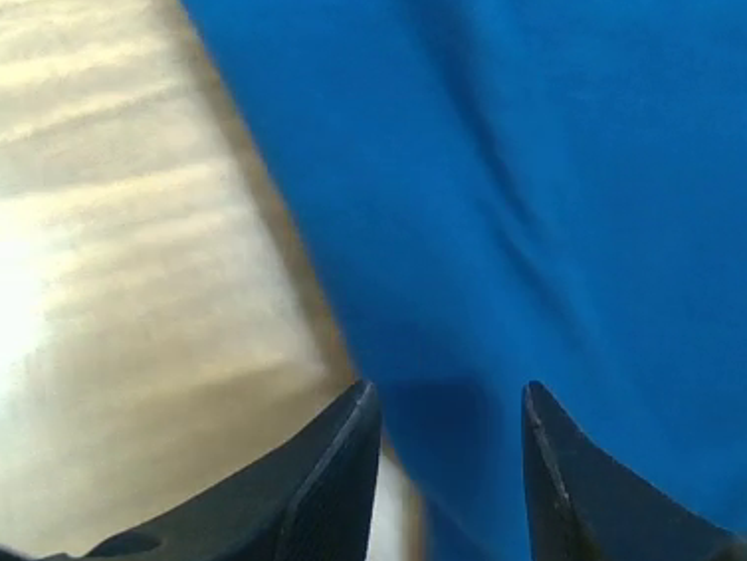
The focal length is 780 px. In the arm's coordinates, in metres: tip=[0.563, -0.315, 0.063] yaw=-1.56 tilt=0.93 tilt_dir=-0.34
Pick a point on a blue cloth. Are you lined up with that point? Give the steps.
Blue cloth: pixel (603, 102)
Where the gripper would land if lowered straight down: (397, 379)
Gap right in the image ≈ 0.055 m
Gap up in the image ≈ 0.067 m
Image right, in the arm's axes = (cos(yaw), sin(yaw)) = (cos(-1.56), sin(-1.56)) = (0.011, -1.000)
Image up, in the arm's axes = (-sin(yaw), cos(yaw)) = (1.000, 0.011)
Move = gap right * image right + gap up * image up = 0.055 * (0.011, -1.000) + 0.067 * (1.000, 0.011) = (0.068, -0.054) m
Goal = tip + move = (0.563, -0.315) + (0.068, -0.054) = (0.631, -0.369) m
Length of the move = sqrt(0.068^2 + (-0.054)^2) = 0.087 m
Lined up (within 0.02 m)? 0.087 >= 0.02, so no
